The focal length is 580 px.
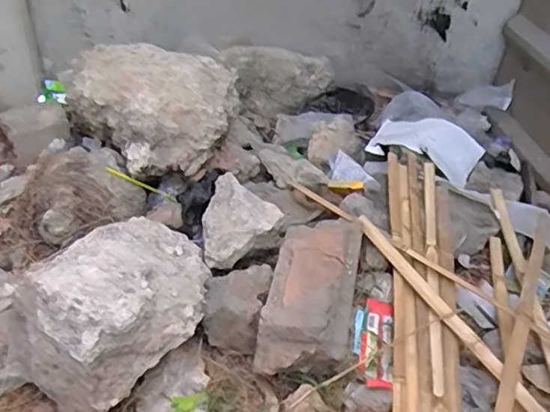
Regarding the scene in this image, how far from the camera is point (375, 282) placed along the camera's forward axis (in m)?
1.135

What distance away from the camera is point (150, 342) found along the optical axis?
3.022 ft

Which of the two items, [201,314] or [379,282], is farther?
[379,282]

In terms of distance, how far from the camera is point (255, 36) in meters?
1.632

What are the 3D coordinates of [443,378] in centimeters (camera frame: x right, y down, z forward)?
(28.9, 29.6, 100.2)

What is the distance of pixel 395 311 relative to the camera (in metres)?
1.088

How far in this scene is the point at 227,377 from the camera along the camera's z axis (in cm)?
101.8

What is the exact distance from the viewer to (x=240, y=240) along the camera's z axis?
3.661 feet

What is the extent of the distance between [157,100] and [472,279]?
759 mm

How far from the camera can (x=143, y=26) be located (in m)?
1.545

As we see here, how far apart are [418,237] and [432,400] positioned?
358mm

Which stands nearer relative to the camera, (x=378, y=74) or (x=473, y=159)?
(x=473, y=159)

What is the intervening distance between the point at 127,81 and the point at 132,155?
171 mm

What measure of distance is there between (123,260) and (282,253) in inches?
11.22

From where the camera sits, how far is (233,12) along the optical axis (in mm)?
1587

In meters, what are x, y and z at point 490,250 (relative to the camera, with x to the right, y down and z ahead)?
(0.468, 0.097, 1.268)

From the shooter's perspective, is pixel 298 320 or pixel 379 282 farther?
pixel 379 282

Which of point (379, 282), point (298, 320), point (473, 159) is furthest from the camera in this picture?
point (473, 159)

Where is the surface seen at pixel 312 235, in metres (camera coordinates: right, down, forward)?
(0.072, 0.056, 1.112)

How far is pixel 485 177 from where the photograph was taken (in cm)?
145.5

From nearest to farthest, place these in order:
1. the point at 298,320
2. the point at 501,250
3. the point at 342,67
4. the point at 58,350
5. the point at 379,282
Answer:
the point at 58,350
the point at 298,320
the point at 379,282
the point at 501,250
the point at 342,67

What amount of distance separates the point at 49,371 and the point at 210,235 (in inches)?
15.07

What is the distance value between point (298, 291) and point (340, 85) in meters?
0.849
